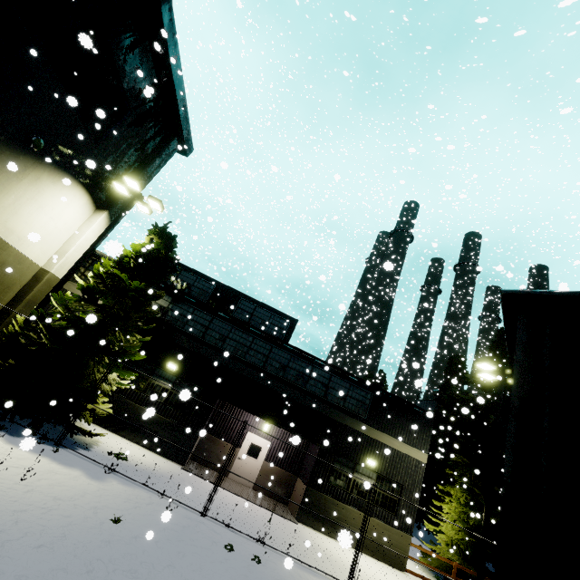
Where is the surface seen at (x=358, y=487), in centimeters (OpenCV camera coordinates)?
(361, 1041, 1532)

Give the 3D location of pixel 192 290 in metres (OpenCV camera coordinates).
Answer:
(-6.92, 0.03, 20.61)

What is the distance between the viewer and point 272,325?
20750 millimetres

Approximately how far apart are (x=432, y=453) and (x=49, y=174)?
31496 millimetres

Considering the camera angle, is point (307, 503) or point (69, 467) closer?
point (69, 467)

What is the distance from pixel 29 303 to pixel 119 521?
34.1 ft

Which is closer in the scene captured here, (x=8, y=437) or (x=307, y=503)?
(x=8, y=437)

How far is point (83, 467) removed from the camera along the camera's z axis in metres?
8.98

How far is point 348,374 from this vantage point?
17.1m

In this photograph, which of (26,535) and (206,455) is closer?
(26,535)

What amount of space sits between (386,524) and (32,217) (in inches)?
841

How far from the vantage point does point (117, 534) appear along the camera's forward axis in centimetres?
648

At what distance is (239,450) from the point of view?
54.4 feet

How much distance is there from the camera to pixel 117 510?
7445 millimetres

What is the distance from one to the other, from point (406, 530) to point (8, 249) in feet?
72.4

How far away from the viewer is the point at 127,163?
1494cm

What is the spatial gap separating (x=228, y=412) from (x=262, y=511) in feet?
17.8

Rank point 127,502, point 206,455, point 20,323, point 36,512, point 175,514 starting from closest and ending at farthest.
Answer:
point 36,512
point 127,502
point 175,514
point 20,323
point 206,455

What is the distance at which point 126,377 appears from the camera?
1284cm

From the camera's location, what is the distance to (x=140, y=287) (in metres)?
12.5

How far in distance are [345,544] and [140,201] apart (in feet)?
50.5

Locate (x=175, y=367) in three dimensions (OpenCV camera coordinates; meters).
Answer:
(-6.12, 4.14, 15.49)

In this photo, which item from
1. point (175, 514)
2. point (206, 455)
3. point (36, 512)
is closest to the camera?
point (36, 512)
